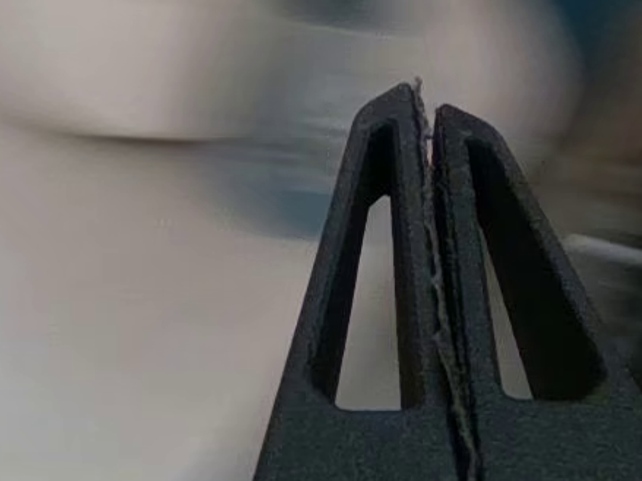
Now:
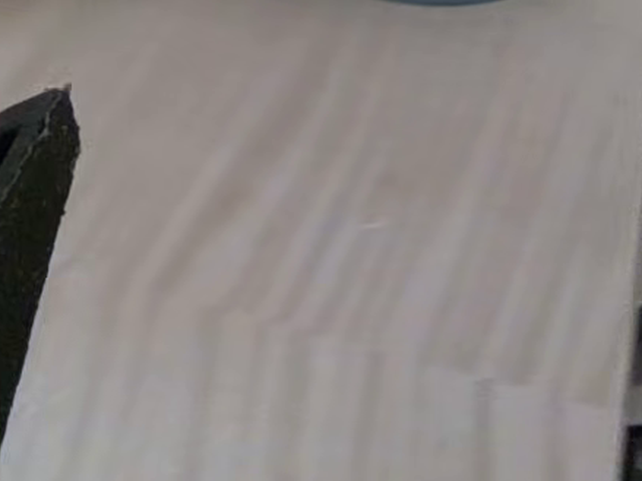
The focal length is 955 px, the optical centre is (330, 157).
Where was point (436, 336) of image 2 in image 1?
[183, 392]
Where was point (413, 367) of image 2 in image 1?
[165, 400]
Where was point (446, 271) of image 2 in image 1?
[204, 366]
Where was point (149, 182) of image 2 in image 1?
[90, 269]
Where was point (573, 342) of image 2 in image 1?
[243, 420]
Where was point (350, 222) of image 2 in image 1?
[172, 326]
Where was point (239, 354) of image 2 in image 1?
[92, 363]
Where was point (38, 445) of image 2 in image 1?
out of view
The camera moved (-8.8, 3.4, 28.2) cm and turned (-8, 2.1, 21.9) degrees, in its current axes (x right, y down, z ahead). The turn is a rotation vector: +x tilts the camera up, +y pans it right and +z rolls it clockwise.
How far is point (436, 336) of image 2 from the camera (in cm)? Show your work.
Match in image 1: (183, 392)
Lens distortion: small
Corrected for the turn = (183, 392) rotated by (8, -2.1, -21.9) degrees = (224, 301)
Parallax in x = 224 - 436 = -212 px
Pixels from centre = 224 - 330 = -106 px
Depth = (focal length · move right - pixels from centre · move ahead) / parallax = (955 · (-8.8) - (-106) · 28.2) / (-212) = (-8404 - (-2989.2)) / (-212) = -5414.8 / (-212) = 25.5 cm
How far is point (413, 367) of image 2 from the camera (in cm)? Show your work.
Match in image 1: (165, 400)
Lens distortion: small
Corrected for the turn = (165, 400) rotated by (8, -2.1, -21.9) degrees = (210, 315)
Parallax in x = 210 - 413 = -203 px
Pixels from centre = 210 - 330 = -120 px
Depth = (focal length · move right - pixels from centre · move ahead) / parallax = (955 · (-8.8) - (-120) · 28.2) / (-203) = (-8404 - (-3384)) / (-203) = -5020 / (-203) = 24.7 cm
